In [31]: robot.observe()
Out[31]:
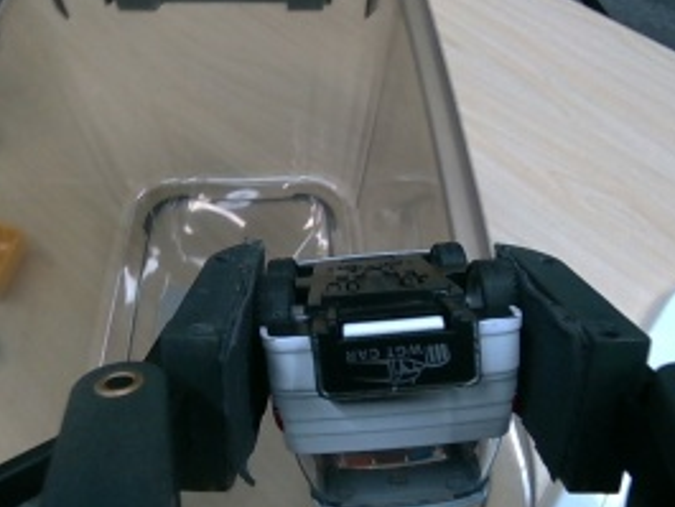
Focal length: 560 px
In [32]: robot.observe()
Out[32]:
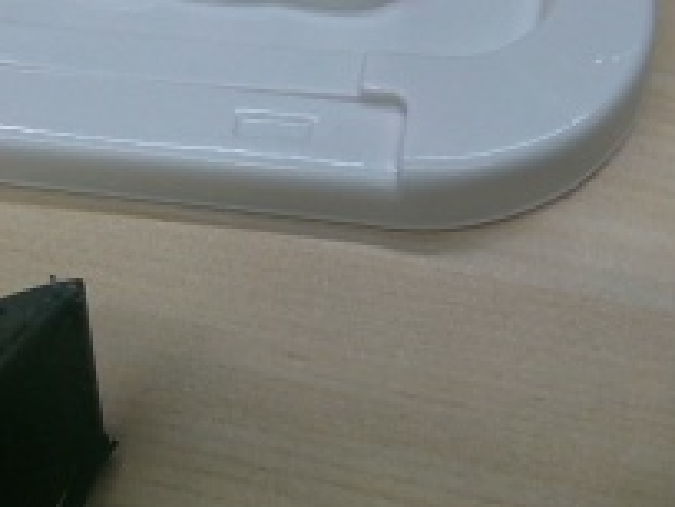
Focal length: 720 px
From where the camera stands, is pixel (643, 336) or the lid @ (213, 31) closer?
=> pixel (643, 336)
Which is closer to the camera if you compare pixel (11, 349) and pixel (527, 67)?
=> pixel (11, 349)
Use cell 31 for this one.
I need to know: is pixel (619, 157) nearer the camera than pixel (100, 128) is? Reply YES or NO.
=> NO
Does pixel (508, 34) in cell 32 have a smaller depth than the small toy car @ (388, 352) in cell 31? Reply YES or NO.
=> NO
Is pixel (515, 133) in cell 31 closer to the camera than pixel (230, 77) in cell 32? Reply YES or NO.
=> NO
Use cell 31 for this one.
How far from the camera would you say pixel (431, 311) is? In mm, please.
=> 79 mm
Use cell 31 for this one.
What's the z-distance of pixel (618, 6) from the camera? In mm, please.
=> 1483 mm
